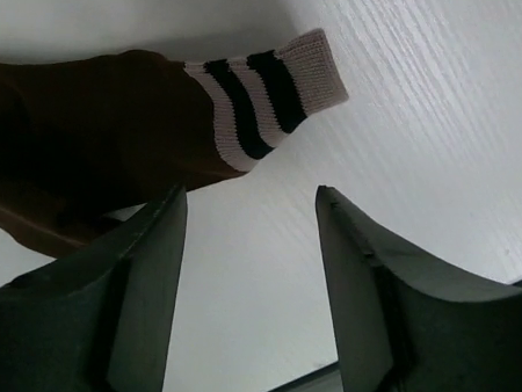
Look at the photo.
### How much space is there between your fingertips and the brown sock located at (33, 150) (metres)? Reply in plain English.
The Euclidean distance from the gripper fingertips to the brown sock located at (33, 150) is 0.119 m.

